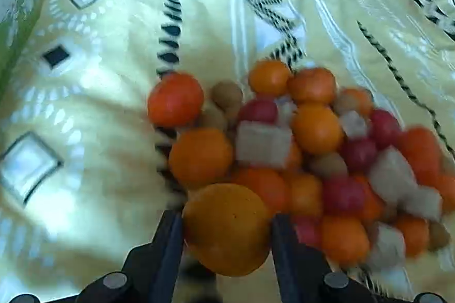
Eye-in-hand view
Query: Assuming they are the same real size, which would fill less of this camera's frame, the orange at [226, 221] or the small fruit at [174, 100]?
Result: The small fruit.
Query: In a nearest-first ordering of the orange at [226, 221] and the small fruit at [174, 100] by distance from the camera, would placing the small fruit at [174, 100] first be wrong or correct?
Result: Wrong.
